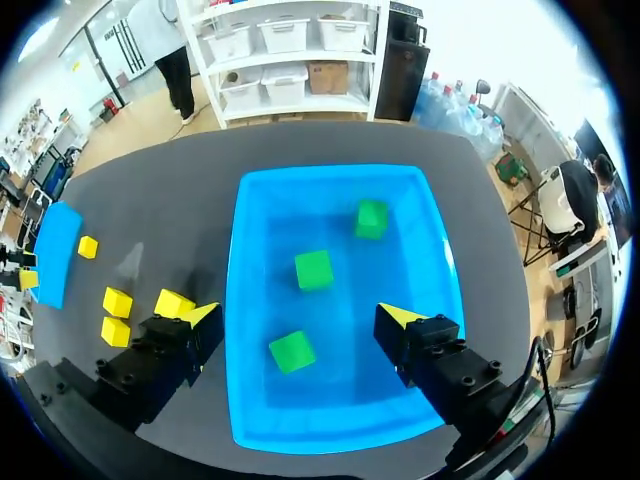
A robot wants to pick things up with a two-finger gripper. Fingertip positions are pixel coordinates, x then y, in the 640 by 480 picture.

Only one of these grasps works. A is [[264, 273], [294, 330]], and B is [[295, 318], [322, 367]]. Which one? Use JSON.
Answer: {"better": "B", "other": "finger_hits_object"}

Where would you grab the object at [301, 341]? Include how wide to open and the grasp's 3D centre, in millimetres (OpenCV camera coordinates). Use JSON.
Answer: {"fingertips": [[297, 320], [300, 376]], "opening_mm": 55, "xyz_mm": [-8, 105, 172]}

